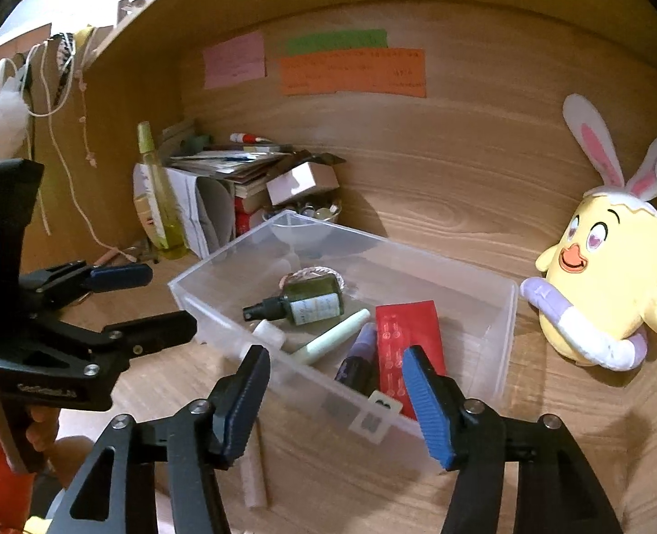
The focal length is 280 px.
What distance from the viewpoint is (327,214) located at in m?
0.356

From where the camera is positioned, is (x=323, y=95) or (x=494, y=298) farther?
(x=323, y=95)

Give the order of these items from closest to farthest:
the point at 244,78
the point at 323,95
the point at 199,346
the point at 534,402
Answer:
the point at 534,402, the point at 199,346, the point at 323,95, the point at 244,78

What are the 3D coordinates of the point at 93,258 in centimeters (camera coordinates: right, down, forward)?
(-42.5, -2.3, 37.6)

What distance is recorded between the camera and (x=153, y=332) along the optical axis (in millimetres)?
118

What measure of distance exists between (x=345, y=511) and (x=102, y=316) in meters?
0.375

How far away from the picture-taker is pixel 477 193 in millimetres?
306

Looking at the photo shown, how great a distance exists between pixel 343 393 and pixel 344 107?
34.1 cm

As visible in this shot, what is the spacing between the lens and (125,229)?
16.80 inches

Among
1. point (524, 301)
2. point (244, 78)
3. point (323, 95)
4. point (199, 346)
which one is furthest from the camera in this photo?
point (244, 78)

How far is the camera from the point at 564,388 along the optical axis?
0.180m

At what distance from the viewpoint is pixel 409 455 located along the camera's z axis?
140mm

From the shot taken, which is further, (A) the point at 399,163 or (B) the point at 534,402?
(A) the point at 399,163

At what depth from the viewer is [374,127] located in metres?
0.329

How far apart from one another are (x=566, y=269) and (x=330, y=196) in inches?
12.28

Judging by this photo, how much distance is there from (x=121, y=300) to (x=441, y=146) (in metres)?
0.472

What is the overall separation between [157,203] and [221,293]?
20.3 centimetres

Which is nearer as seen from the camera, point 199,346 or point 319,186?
point 199,346

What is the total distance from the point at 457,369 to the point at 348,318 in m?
0.119

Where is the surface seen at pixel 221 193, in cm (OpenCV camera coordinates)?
(-14.2, -9.8, 34.5)

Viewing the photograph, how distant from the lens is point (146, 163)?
0.313 m

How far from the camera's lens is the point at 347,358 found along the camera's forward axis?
21.3 centimetres

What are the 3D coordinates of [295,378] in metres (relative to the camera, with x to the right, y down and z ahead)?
(-0.021, 0.068, 0.161)
